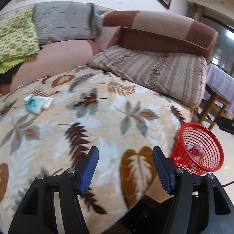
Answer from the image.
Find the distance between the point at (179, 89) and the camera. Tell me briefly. Around 0.447 meters.
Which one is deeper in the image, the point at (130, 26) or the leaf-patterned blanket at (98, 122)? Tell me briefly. The more distant is the point at (130, 26).
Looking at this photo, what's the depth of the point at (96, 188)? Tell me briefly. I'd estimate 0.174 meters.
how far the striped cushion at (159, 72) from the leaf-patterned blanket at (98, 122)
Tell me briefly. I'd say 0.436 meters.
